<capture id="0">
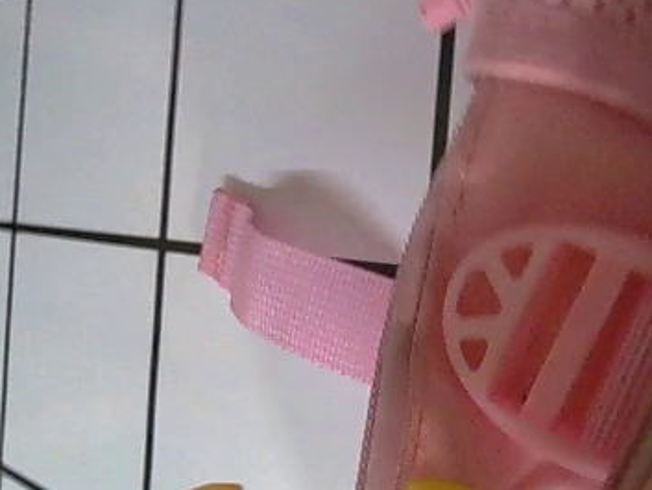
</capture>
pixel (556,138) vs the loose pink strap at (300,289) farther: loose pink strap at (300,289)
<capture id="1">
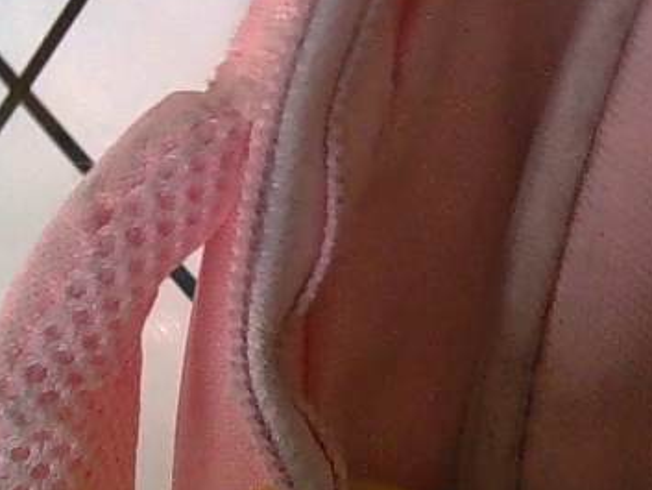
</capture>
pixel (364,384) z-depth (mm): 90
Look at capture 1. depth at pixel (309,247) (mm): 74
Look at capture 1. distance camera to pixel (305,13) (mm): 71
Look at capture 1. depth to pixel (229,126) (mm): 77
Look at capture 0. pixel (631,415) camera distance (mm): 88
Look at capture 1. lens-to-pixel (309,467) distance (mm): 71
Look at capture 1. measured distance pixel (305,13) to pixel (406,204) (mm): 28
